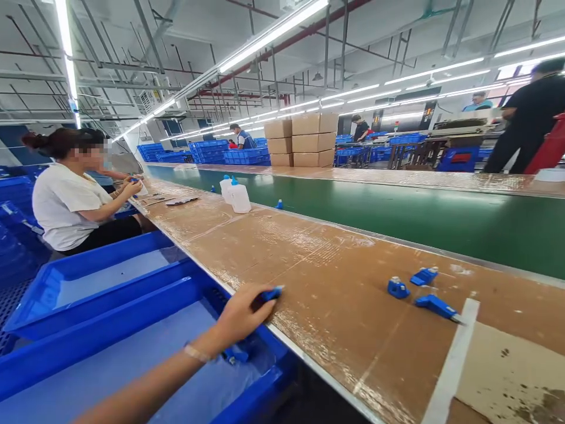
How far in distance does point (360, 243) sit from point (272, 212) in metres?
0.363

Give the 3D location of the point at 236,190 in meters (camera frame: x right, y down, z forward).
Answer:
(-0.188, -0.117, 0.752)

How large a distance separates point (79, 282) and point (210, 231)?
73.3 cm

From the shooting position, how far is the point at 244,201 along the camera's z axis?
0.782 m

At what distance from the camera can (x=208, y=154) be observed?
322.4 cm

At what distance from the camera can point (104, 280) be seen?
29.38 inches

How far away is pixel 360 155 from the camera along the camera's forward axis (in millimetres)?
4324

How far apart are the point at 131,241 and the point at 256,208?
0.724m

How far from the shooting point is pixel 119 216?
132.0 cm

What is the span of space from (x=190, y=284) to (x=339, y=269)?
493 millimetres

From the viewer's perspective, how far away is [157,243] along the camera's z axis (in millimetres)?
965

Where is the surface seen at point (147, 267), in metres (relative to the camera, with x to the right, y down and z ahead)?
(-0.660, 0.356, 0.840)

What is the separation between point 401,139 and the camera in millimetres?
3625

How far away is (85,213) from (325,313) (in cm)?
123.0

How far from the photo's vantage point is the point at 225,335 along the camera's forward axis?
27.1 centimetres

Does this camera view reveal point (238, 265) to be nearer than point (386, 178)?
Yes

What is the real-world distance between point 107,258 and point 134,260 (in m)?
0.127

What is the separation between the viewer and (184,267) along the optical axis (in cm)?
66.8

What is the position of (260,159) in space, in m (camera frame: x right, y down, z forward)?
(-0.315, -0.956, 2.590)
